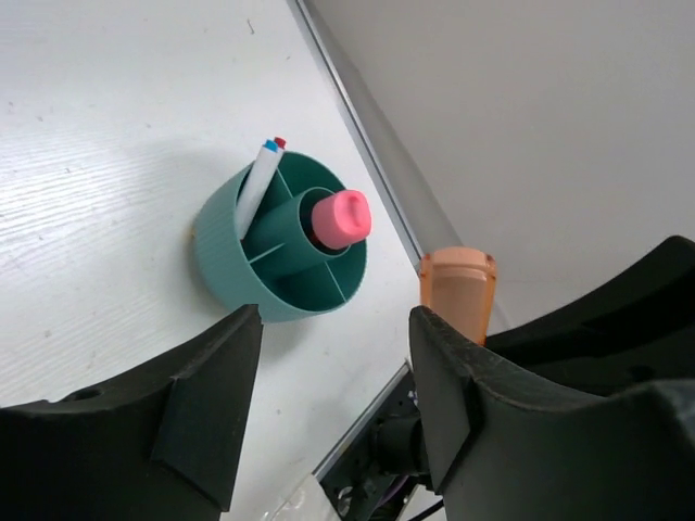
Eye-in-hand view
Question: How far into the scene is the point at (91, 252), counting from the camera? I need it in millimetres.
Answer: 336

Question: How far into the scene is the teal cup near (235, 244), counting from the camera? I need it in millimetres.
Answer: 325

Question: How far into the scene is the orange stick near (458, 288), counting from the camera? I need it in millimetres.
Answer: 154

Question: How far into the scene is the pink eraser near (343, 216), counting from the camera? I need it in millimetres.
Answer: 328

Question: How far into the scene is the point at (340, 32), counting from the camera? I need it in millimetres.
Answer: 655

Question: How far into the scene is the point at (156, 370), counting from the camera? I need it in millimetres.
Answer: 89

